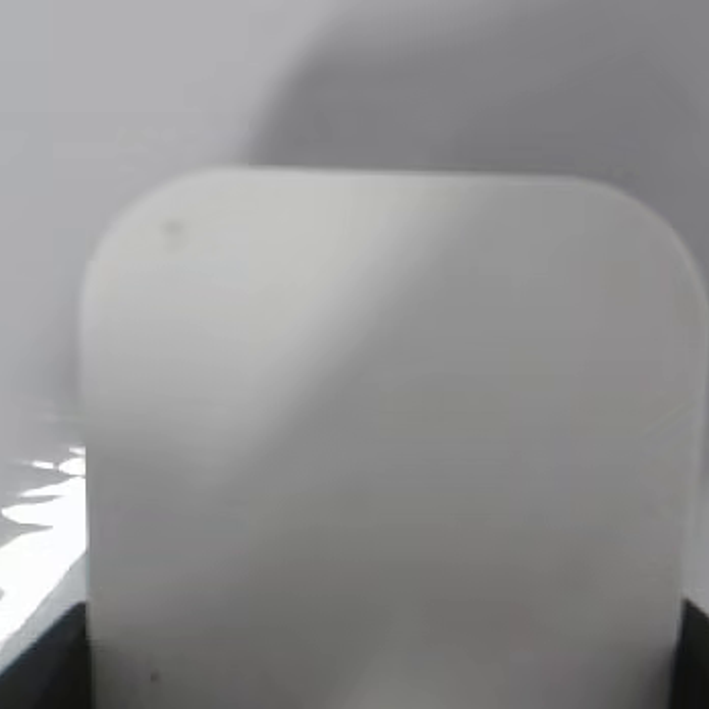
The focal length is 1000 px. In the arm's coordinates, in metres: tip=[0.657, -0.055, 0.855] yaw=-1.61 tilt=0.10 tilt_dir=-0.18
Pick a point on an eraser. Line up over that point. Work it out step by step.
Eraser: pixel (390, 510)
Spot straight below the gripper: (373, 661)
Offset right in the picture ≈ 0.002 m
Offset up in the picture ≈ 0.025 m
Picture right, in the arm's axes = (cos(yaw), sin(yaw)) = (cos(-1.61), sin(-1.61)) = (-0.039, -0.999)
Picture up, in the arm's axes = (-sin(yaw), cos(yaw)) = (0.999, -0.039)
Move = offset right × picture right + offset up × picture up = 0.002 × (-0.039, -0.999) + 0.025 × (0.999, -0.039) = (0.025, -0.003) m
New position = tip + move = (0.657, -0.055) + (0.025, -0.003) = (0.682, -0.058) m
Distance to move = √(0.025² + (-0.003)²) = 0.025 m
Already lined up (within 0.02 m)? 0.025 ≥ 0.02, so no
